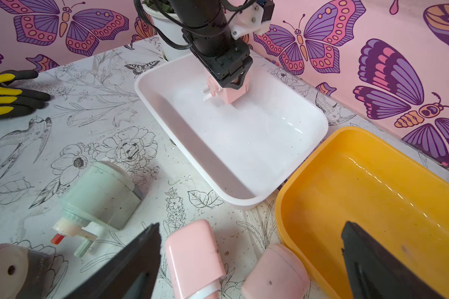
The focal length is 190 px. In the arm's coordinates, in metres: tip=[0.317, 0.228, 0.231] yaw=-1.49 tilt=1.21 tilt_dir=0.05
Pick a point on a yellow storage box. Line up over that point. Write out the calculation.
Yellow storage box: pixel (395, 224)
Spot straight below the gripper: (236, 285)
Error right in the picture ≈ 0.259 m
Error up in the picture ≈ 0.078 m
Picture right, in the arm's axes = (cos(yaw), sin(yaw)) = (cos(-1.49), sin(-1.49)) = (0.081, -0.997)
Picture up, in the arm's axes = (-sin(yaw), cos(yaw)) = (0.997, 0.081)
Move = error right · picture right + error up · picture up = 0.259 · (0.081, -0.997) + 0.078 · (0.997, 0.081) = (0.099, -0.252) m
Target = tip + move = (0.317, 0.228) + (0.099, -0.252) = (0.416, -0.024) m
Length of the move = √(0.099² + (-0.252)²) = 0.271 m
Lined up to begin with (within 0.02 m)? 0.271 ≥ 0.02, so no
